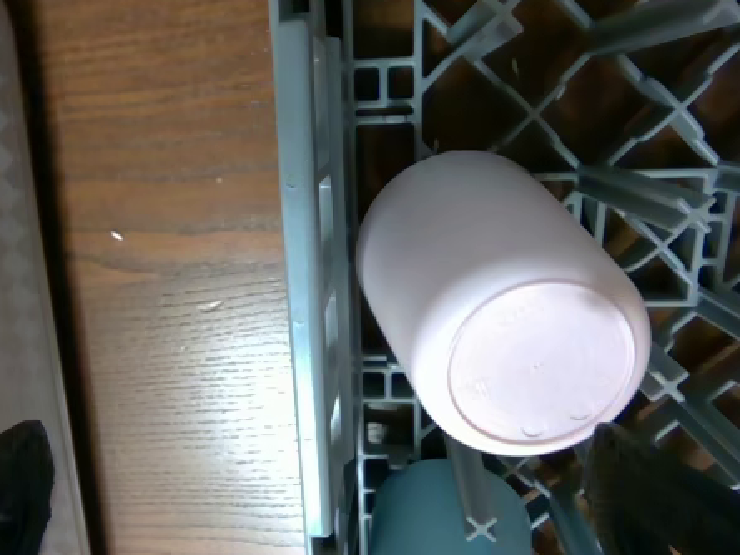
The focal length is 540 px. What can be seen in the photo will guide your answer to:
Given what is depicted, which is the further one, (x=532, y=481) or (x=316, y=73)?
(x=532, y=481)

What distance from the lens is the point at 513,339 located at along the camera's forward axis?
0.414 ft

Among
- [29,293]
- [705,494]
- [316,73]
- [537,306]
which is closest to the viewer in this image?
[705,494]

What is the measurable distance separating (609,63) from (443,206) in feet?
0.403

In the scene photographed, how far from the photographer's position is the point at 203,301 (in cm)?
26.4

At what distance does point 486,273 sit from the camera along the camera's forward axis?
12.4 cm

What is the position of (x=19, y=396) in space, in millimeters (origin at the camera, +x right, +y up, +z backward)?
(-192, -65, -279)

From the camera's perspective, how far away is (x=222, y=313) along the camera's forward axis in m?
0.266

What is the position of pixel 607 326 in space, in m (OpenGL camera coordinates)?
(0.053, -0.011, -0.126)

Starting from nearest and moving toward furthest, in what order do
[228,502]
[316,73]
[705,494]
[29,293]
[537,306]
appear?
[705,494], [537,306], [316,73], [29,293], [228,502]

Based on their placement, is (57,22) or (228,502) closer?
(57,22)

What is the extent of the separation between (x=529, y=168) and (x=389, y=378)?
111 millimetres

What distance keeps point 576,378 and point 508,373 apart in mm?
16

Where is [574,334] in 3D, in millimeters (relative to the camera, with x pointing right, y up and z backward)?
(46, -13, -126)

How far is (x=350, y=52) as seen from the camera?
21.3 cm

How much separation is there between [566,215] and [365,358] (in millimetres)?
125

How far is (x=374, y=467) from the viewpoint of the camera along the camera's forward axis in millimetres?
272

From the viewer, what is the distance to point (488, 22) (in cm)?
14.0

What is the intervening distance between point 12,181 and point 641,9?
26.8cm

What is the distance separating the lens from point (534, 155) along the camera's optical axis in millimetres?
225

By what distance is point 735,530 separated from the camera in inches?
2.63

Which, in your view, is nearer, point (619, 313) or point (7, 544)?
point (7, 544)

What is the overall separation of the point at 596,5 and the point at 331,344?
17.1 cm
